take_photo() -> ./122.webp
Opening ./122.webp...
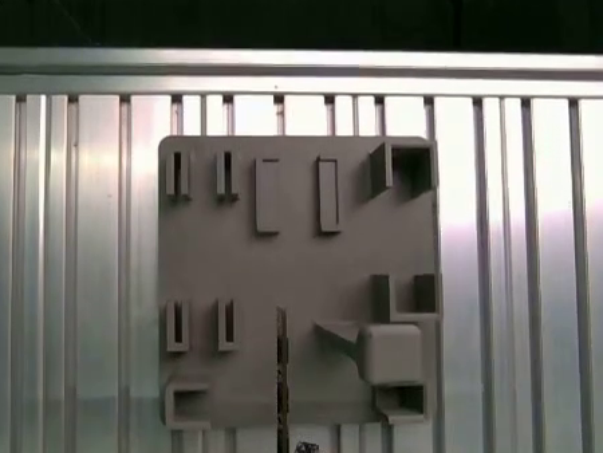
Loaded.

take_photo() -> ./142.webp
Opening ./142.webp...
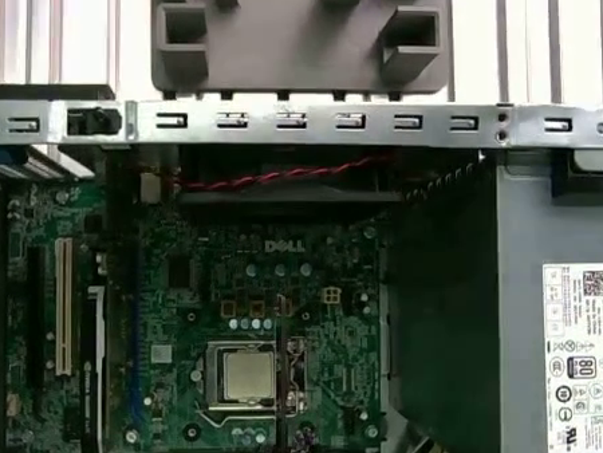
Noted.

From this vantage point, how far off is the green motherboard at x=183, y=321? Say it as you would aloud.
three hundred thirty-nine millimetres

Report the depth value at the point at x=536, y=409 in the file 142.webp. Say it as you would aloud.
two hundred eighteen millimetres

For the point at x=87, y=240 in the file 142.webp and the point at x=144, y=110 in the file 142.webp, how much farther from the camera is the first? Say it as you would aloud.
one hundred forty-one millimetres

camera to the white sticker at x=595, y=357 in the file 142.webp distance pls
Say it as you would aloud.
two hundred twenty-three millimetres

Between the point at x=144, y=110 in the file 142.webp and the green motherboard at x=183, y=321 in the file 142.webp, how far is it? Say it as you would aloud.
one hundred eighty-one millimetres

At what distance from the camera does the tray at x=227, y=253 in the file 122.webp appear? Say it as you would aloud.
three hundred ninety-one millimetres

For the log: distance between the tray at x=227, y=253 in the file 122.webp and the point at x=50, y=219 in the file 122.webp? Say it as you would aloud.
one hundred thirty-five millimetres

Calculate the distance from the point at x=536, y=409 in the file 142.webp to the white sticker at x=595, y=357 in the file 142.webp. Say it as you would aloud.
thirty-three millimetres

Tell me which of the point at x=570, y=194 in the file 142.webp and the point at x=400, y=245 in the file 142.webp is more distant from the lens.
the point at x=400, y=245 in the file 142.webp

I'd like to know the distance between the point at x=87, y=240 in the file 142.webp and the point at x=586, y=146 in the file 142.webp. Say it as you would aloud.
two hundred seventy-seven millimetres

